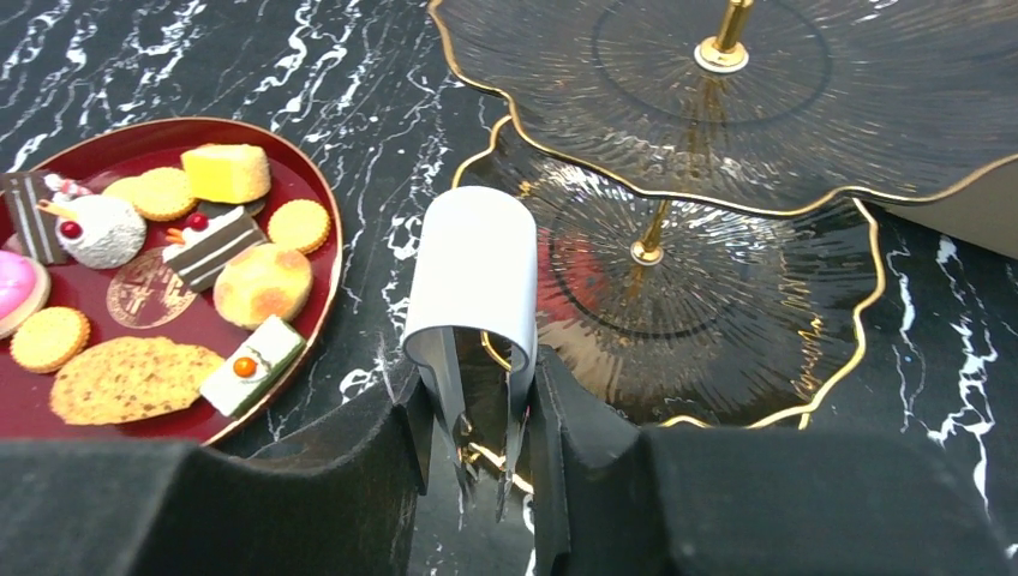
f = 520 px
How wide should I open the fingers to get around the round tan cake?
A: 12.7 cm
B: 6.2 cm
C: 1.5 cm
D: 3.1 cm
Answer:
B
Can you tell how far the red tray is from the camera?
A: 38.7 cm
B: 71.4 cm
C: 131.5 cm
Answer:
A
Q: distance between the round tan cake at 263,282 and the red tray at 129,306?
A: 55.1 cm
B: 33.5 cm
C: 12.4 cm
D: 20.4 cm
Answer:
C
